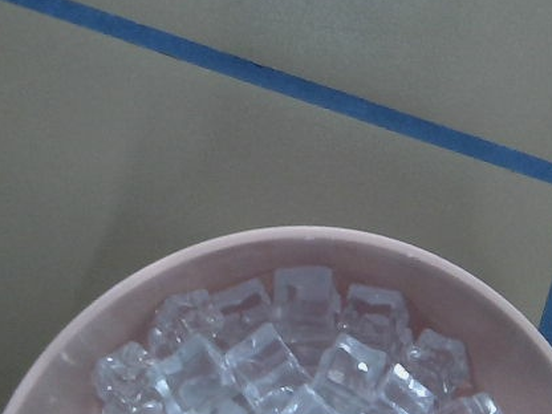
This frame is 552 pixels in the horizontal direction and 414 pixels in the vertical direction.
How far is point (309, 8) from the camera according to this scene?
296 millimetres

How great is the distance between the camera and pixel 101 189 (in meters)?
0.284

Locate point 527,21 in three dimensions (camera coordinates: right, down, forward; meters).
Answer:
(0.123, -0.090, 0.304)

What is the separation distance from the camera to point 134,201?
285 mm

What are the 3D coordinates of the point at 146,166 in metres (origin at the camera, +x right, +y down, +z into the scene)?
(-0.060, -0.019, 0.286)

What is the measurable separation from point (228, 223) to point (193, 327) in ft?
0.223

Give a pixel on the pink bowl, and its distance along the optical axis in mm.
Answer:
(67, 361), 193 mm

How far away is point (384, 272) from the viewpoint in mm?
222

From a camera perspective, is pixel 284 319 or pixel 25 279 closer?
pixel 284 319

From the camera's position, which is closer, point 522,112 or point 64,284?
point 64,284

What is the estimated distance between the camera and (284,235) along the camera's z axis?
0.624 feet

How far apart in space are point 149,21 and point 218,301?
0.139 m

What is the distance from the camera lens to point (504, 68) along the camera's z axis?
0.302 m

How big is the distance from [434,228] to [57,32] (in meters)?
0.199

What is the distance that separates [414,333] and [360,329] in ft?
0.076

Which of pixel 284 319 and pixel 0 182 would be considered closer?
pixel 284 319

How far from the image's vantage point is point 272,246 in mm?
198

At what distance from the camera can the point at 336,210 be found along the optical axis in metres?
0.291
